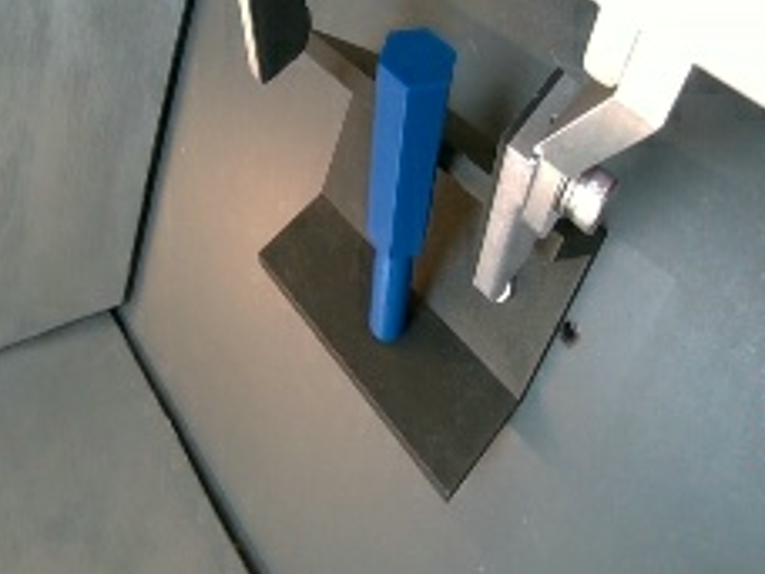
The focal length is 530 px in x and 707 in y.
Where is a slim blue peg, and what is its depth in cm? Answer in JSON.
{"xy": [417, 68], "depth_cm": 14.1}
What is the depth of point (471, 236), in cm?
21.1
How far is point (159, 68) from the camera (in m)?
0.341
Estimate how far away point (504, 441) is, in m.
0.213
